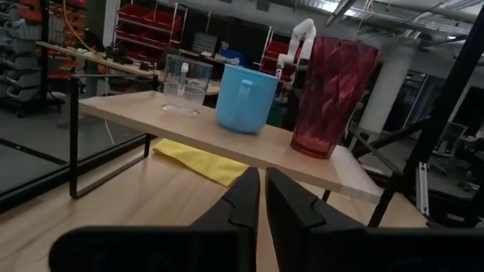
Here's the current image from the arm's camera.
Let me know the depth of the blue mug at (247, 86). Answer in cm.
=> The camera is 33.8cm from the blue mug at (247, 86).
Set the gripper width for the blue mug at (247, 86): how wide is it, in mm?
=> It's about 81mm across.
